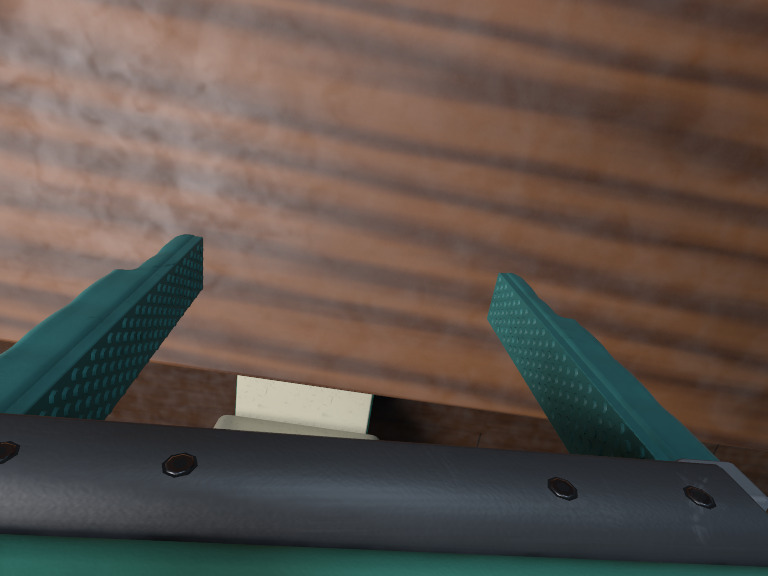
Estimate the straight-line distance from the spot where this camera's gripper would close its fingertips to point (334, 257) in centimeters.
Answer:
28.3

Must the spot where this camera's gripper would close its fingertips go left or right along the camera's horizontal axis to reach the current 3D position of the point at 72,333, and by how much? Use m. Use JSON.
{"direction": "left", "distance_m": 0.061}

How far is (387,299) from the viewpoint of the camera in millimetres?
502

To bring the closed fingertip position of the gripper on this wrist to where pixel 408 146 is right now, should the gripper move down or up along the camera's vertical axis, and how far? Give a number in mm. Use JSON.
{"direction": "up", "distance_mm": 132}

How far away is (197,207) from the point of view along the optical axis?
472 mm

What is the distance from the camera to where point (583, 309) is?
1.641 feet

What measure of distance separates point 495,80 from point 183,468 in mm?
437

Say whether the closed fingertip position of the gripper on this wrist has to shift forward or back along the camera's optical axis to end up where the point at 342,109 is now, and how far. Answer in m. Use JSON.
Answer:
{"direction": "forward", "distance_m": 0.229}

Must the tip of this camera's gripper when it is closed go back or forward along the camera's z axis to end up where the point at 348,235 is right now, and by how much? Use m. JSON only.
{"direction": "forward", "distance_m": 0.270}

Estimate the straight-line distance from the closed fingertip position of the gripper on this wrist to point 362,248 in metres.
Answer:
0.278

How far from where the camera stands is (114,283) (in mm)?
141

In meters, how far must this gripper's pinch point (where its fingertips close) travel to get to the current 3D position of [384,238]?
0.275

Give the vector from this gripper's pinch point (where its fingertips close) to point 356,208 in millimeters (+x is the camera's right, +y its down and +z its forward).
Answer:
(-14, -76, 261)

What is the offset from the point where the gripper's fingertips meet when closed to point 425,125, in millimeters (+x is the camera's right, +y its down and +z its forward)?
(53, -149, 232)

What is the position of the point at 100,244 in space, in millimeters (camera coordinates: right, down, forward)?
(-296, -45, 488)

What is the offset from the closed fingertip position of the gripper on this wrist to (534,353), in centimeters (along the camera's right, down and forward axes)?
(6.7, 2.7, -4.3)

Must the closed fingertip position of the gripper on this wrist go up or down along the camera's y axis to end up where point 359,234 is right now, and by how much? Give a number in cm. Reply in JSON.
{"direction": "up", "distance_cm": 5.1}

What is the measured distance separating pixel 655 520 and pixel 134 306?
0.131 metres

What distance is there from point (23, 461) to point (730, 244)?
1.886ft

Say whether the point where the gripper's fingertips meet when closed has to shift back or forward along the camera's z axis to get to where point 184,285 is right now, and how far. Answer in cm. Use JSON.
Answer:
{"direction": "back", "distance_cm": 3.2}
